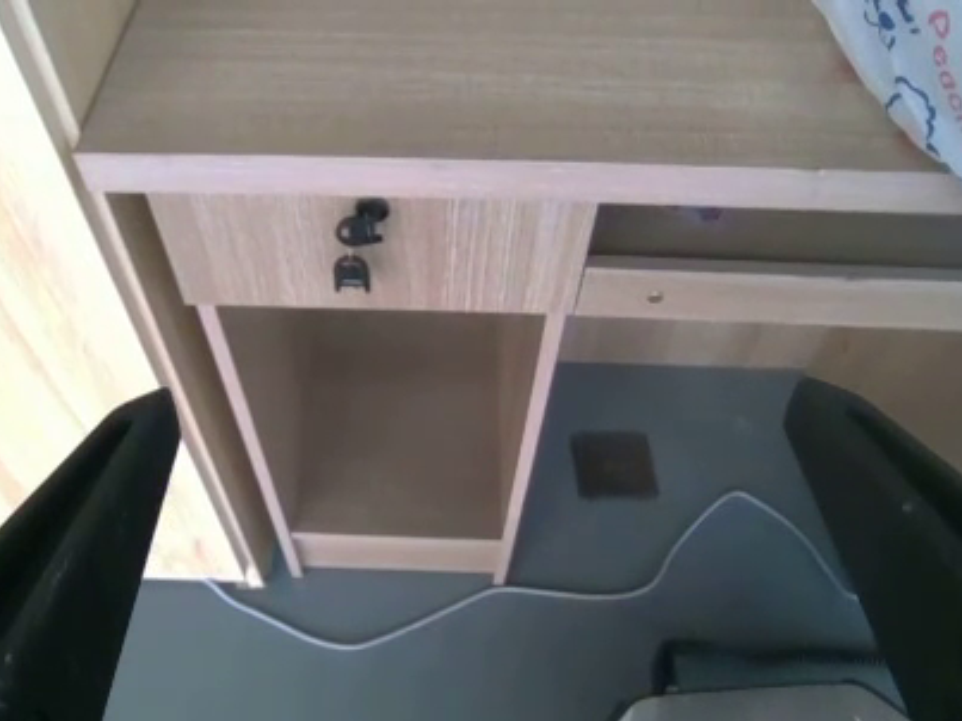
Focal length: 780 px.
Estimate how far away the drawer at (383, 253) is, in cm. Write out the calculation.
Real size ≈ 29.0 cm
Opposite edges: (167, 249), (584, 258)
Apparent size = √((584 - 167)² + (258 - 249)²) = 417 px
Depth = focal length × real size / apparent size = 780 × 29.0 / 417 = 54.2 cm
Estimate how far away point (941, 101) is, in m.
0.426
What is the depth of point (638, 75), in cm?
50.6
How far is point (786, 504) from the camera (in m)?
1.133
